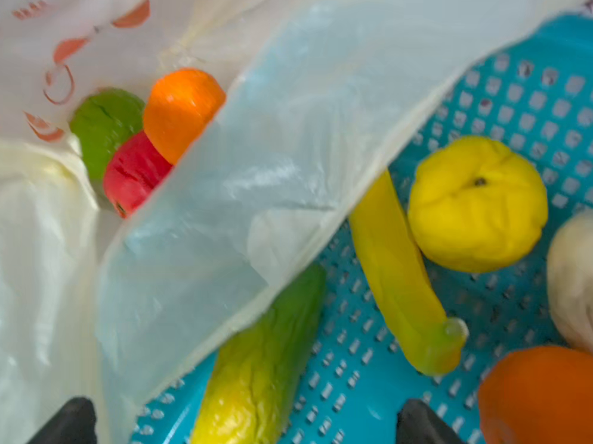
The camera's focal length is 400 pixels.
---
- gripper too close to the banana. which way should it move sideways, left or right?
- left
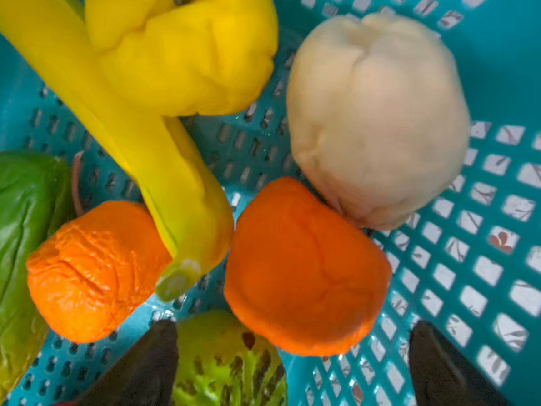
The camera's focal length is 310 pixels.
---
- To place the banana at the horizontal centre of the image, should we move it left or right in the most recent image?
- right
